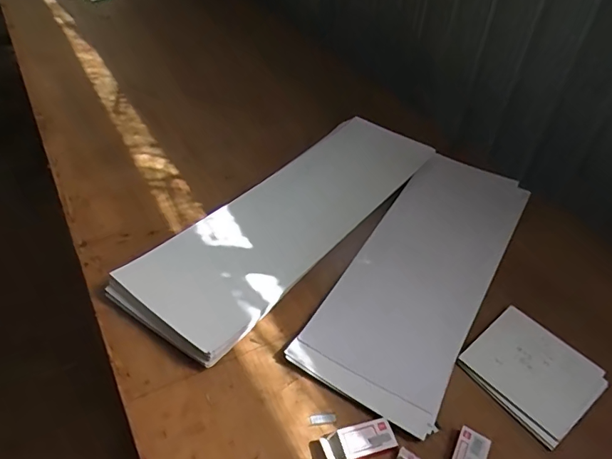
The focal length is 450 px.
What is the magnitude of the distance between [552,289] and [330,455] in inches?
18.82

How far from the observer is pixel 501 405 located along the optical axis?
628mm

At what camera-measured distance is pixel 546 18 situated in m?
1.019

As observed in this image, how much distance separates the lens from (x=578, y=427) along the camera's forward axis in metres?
0.616

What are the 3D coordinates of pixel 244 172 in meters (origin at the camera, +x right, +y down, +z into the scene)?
(-0.154, -0.142, 1.139)

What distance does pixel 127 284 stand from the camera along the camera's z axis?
2.267 feet

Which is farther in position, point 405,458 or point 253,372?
point 253,372

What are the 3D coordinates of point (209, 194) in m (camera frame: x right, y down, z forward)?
(-0.233, -0.083, 1.090)

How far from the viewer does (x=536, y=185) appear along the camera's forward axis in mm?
1158

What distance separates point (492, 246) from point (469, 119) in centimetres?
55.1

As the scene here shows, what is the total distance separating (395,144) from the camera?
104.1cm

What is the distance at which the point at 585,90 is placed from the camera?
100.9 centimetres

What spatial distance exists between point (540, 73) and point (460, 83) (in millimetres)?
227

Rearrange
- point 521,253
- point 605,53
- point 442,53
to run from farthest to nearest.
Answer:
point 442,53 → point 605,53 → point 521,253

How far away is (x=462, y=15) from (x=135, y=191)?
0.934 m

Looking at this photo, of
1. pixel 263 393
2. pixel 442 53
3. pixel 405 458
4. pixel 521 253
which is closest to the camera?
pixel 405 458

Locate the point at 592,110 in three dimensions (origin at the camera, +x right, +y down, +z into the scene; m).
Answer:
(0.635, -0.265, 1.006)

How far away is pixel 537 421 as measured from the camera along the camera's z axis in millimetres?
612

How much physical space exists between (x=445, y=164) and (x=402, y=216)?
0.687 feet

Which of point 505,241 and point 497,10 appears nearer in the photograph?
point 505,241

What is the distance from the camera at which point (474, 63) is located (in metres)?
1.211

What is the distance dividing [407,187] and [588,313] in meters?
0.399

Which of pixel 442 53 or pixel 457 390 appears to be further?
pixel 442 53
